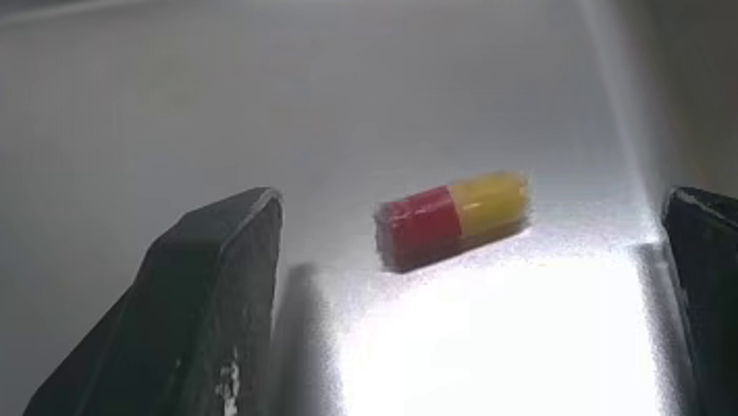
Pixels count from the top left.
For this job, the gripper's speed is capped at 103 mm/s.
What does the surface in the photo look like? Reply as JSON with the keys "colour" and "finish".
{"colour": "silver-grey", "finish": "shiny"}
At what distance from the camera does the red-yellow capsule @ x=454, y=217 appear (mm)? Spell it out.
one hundred fourteen millimetres
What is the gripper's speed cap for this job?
103 mm/s
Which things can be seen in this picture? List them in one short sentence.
A red and yellow capsule-shaped object, two dark gripper fingers and a shiny grey surface are in view.
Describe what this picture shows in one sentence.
A small red and yellow capsule-shaped object lies on a shiny grey surface between two dark gripper fingers.
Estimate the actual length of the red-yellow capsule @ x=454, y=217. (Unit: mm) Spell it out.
twenty-three millimetres
